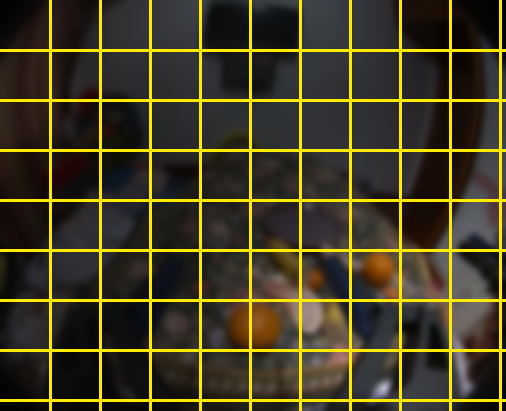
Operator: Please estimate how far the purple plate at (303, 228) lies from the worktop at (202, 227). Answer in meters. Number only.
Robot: 0.227
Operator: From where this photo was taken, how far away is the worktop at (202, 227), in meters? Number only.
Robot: 0.382
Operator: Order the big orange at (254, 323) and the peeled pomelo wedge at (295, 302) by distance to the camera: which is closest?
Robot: big orange
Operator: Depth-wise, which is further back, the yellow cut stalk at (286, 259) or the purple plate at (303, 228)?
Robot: purple plate
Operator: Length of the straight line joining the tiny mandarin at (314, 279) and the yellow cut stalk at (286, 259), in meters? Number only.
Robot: 0.056
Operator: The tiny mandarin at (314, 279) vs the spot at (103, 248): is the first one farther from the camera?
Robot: no
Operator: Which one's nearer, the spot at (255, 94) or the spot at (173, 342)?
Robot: spot at (173, 342)
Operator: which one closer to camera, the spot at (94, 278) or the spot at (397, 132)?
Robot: spot at (94, 278)
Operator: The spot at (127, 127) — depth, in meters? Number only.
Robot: 1.281
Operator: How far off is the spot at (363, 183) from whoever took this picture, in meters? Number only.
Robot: 1.590
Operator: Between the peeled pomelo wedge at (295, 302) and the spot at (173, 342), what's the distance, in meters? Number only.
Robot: 0.176
